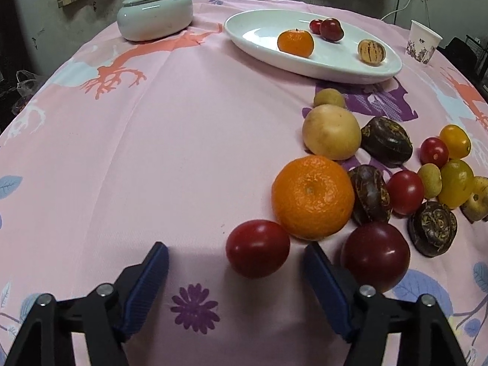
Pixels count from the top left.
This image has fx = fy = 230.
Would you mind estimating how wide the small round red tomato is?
~3.2 centimeters

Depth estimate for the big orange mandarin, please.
~10.7 centimeters

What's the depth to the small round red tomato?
~10.3 centimeters

